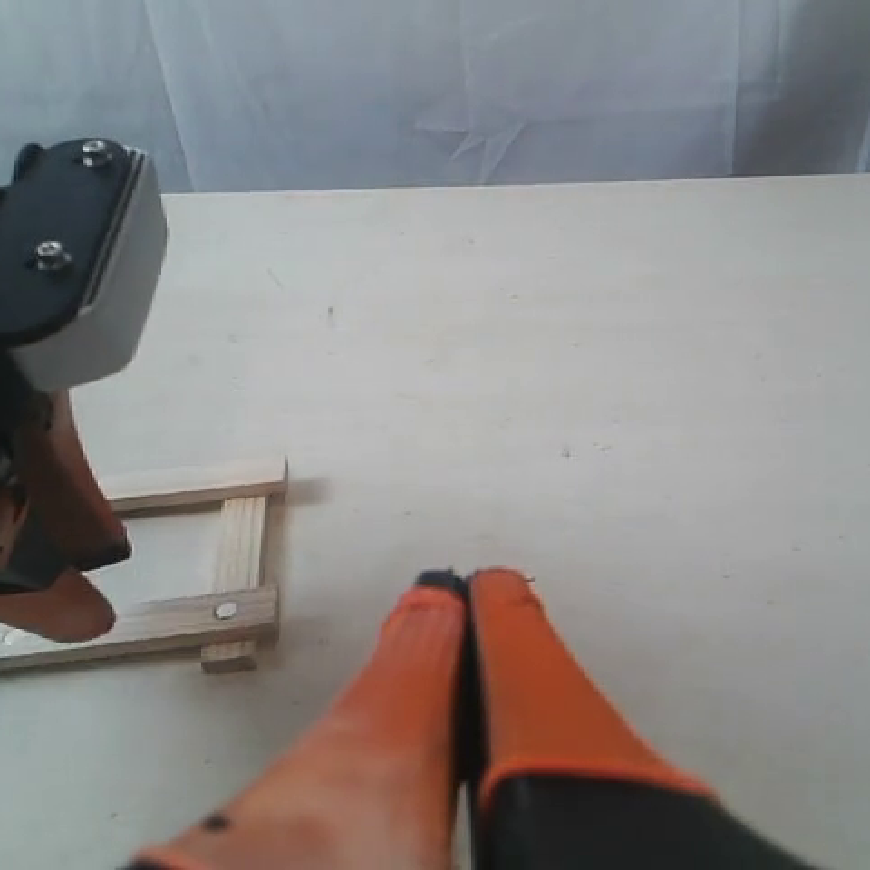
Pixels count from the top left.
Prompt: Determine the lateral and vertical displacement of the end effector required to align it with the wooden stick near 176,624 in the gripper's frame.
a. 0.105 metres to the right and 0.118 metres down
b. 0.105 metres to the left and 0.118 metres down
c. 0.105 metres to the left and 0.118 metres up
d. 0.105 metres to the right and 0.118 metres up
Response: b. 0.105 metres to the left and 0.118 metres down

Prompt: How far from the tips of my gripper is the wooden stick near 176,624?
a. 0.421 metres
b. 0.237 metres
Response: b. 0.237 metres

